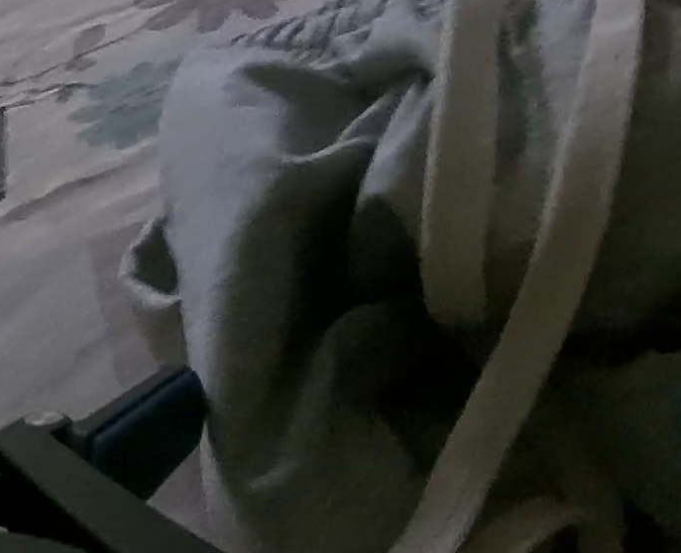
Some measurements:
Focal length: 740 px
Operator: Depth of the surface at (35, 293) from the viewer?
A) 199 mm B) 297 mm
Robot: B) 297 mm
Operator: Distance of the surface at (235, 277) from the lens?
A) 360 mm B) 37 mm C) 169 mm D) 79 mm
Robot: C) 169 mm
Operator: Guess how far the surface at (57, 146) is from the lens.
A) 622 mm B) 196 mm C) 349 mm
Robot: C) 349 mm
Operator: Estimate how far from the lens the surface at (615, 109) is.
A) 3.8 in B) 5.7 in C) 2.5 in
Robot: B) 5.7 in
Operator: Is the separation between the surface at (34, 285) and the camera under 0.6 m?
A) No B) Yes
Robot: B) Yes
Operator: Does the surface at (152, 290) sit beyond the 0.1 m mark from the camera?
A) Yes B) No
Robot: A) Yes
